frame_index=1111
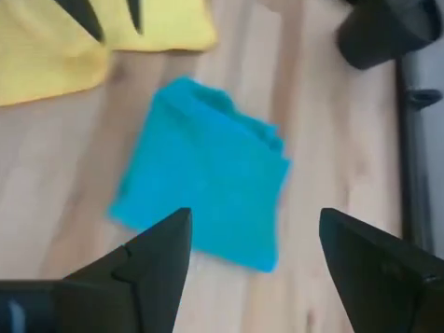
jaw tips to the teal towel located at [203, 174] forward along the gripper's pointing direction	16.5 cm
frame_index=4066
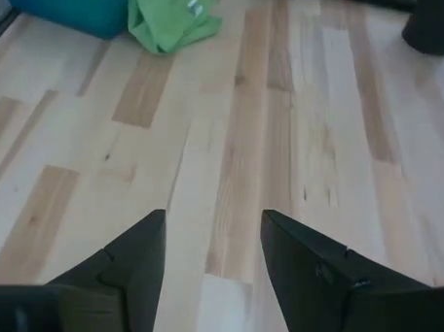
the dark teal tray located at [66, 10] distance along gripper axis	37.3 cm
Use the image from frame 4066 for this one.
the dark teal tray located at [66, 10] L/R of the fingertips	Left
